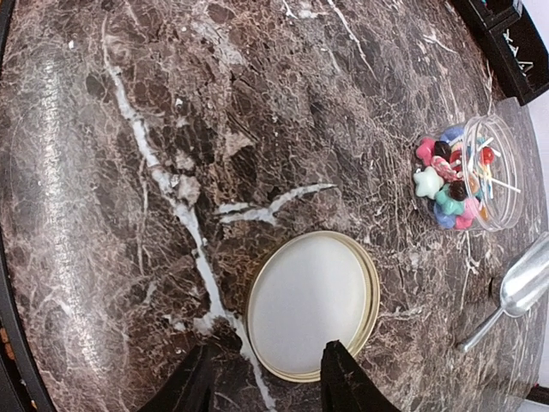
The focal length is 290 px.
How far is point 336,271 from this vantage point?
0.165 metres

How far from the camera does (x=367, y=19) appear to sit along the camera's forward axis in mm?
202

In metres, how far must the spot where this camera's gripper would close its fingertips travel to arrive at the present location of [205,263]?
0.058

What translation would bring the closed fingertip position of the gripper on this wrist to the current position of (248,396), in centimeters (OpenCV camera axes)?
(-1.0, 5.2, 4.5)

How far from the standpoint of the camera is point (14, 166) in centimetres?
10.3

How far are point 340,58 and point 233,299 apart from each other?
170 millimetres

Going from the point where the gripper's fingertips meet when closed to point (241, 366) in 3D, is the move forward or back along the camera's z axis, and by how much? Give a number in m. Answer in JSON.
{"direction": "forward", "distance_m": 0.046}

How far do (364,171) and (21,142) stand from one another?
196 mm

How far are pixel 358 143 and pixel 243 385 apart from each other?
0.161 metres

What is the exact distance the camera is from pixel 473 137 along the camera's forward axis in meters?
0.169

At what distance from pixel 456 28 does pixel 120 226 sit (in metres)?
0.424

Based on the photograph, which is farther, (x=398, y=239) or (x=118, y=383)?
(x=398, y=239)

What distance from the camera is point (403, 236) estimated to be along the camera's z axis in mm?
192

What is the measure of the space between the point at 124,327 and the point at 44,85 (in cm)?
12.6

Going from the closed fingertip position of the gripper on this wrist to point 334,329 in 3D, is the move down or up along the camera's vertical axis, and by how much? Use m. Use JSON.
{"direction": "down", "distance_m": 0.021}

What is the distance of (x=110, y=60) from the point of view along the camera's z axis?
0.124 meters

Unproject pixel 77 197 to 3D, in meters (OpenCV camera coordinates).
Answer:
(-0.086, -0.004, 0.116)

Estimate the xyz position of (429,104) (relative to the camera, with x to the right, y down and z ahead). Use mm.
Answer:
(144, -90, 222)

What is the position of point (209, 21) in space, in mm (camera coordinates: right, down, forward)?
(-33, -108, 148)

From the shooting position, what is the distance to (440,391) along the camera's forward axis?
20.8 cm

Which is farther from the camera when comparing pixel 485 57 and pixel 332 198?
pixel 485 57

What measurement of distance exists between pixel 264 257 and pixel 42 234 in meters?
0.111

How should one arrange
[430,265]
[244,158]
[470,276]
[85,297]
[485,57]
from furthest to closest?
1. [485,57]
2. [470,276]
3. [430,265]
4. [244,158]
5. [85,297]

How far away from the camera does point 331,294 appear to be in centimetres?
16.2

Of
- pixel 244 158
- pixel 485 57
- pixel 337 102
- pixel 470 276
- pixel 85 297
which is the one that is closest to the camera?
pixel 85 297

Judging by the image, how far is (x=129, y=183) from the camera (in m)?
0.126

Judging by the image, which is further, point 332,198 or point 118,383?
point 332,198
